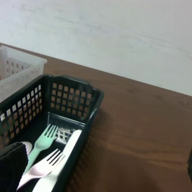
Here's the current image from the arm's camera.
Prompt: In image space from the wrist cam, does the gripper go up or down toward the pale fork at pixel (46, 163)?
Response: Down

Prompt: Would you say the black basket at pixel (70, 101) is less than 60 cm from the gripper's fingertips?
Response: Yes

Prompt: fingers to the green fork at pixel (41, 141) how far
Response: 22.8 cm

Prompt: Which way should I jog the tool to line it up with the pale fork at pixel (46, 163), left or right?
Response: Left

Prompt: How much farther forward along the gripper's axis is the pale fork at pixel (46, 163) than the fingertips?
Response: 12.2 cm

